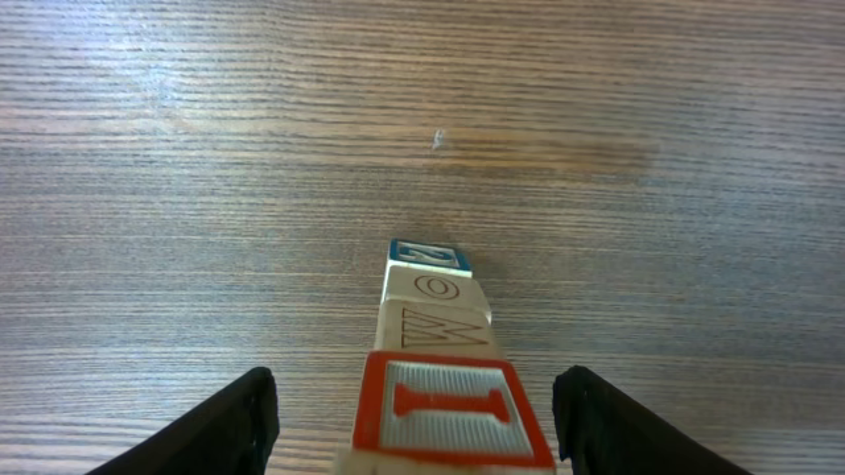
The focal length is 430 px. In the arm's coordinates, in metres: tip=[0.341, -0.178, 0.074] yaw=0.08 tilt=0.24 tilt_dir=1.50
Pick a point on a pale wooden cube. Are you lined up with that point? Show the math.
Pale wooden cube: pixel (420, 285)
Spot straight below the gripper: (414, 275)
Gap right in the image ≈ 0.002 m
Gap up in the image ≈ 0.011 m (as if seen from straight overhead; perspective puts the point's pixel below the landing spot)
Image right, in the arm's axes = (cos(yaw), sin(yaw)) = (cos(0.08), sin(0.08)) = (0.997, 0.080)
Image up, in the arm's axes = (-sin(yaw), cos(yaw)) = (-0.080, 0.997)
Move = gap right × image right + gap up × image up = 0.002 × (0.997, 0.080) + 0.011 × (-0.080, 0.997) = (0.001, 0.011) m
Target = tip + move = (0.341, -0.178) + (0.001, 0.011) = (0.342, -0.167) m
Length of the move = √(0.001² + 0.011²) = 0.011 m
Lined up (within 0.02 m)? 0.011 < 0.02, so yes
